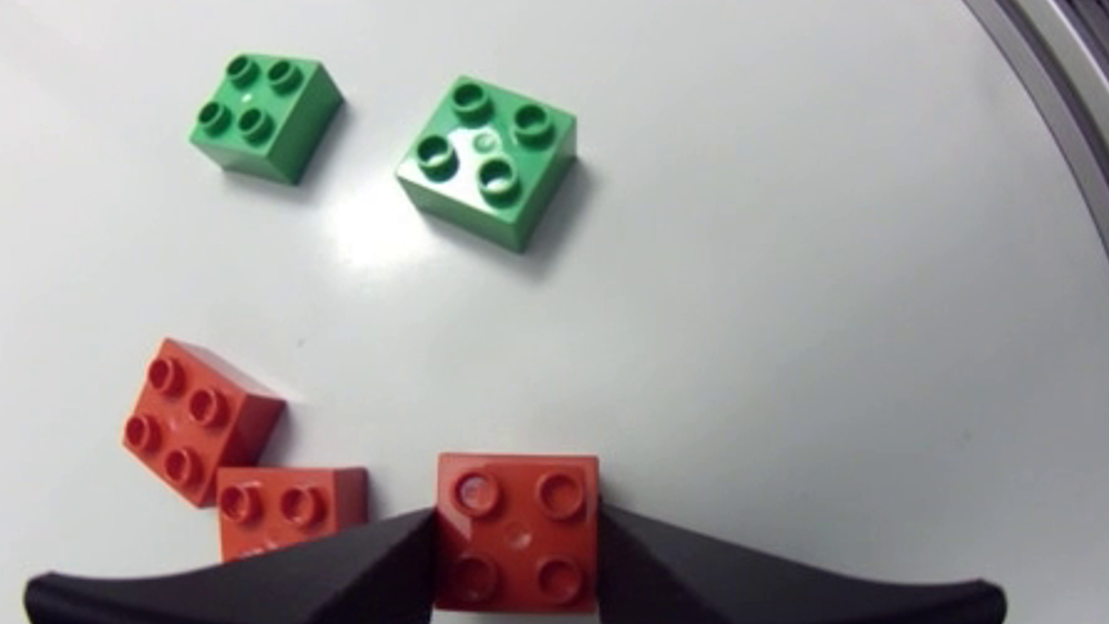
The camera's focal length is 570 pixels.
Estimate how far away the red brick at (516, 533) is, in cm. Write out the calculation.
Actual size ≈ 3.1 cm
Edge pixels: (515, 613), (518, 456)
Apparent size = √((518 − 515)² + (613 − 456)²) = 157 px
Depth = focal length × actual size / apparent size = 570 × 3.1 / 157 = 11.3 cm
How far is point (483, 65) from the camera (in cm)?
14.3
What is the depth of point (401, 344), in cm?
13.5
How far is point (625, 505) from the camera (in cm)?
12.5
